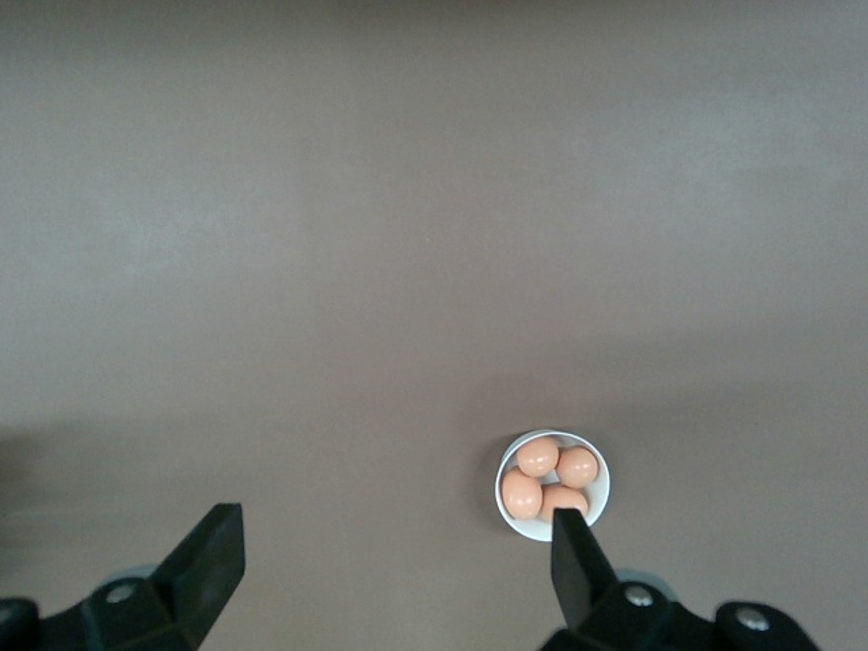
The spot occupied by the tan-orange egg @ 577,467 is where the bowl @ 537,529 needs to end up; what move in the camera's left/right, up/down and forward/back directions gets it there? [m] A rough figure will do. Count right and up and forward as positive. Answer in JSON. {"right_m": 0.04, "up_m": 0.07, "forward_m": -0.01}
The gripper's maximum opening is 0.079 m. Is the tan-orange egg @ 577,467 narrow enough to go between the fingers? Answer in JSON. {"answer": true}
